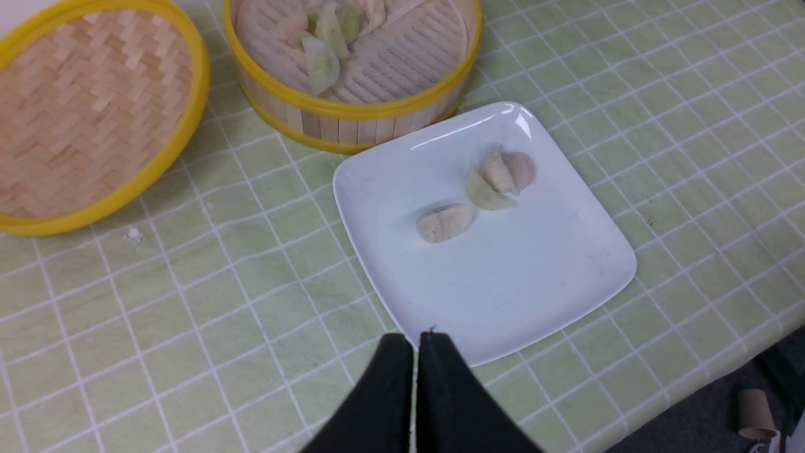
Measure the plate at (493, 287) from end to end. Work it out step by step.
Physical span ≈ 23.6 cm
Endpoints: (432, 126), (538, 340)
Span in pixels = √((538 − 432)² + (340 − 126)²) = 239 px
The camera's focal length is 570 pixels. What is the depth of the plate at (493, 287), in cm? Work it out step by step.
Distance = focal length × physical span / span in pixels = 570 × 23.6 / 239 = 56.3 cm
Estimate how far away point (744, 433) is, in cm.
114.1
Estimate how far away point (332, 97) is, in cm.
57.1
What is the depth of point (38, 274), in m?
0.494
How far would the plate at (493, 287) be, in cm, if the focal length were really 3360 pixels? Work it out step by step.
Distance = focal length × physical span / span in pixels = 3360 × 23.6 / 239 = 331.8 cm
